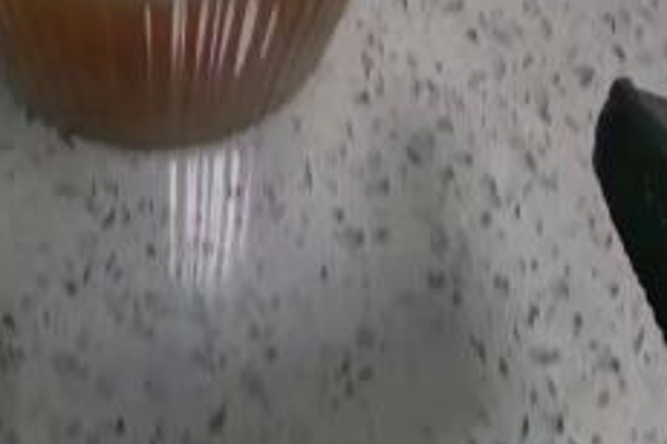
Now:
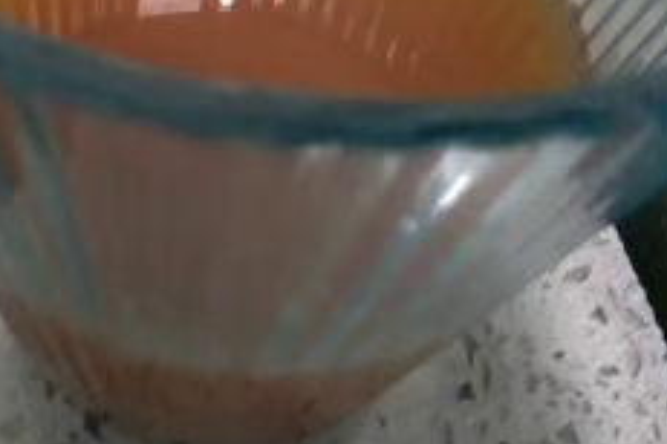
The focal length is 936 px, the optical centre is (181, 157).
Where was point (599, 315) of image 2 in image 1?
[471, 36]
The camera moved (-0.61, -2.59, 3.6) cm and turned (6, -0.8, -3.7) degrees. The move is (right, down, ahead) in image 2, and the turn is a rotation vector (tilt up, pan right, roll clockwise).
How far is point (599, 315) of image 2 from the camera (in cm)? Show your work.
Same point in image 1: (471, 36)
Lens distortion: small
With the camera's turn undone = (471, 36) rotated by (-6, 0.8, 3.7) degrees = (487, 154)
Shift in y = 154 − 315 = -161 px
Pixels from centre = 154 − 157 = -3 px
Depth = (focal length × move down − pixels from centre × move ahead) ÷ shift = (936 × (-2.59) − (-3) × 3.6) ÷ (-161) = (-2424.24 − (-10.8)) ÷ (-161) = -2413.44 ÷ (-161) = 15.0 cm
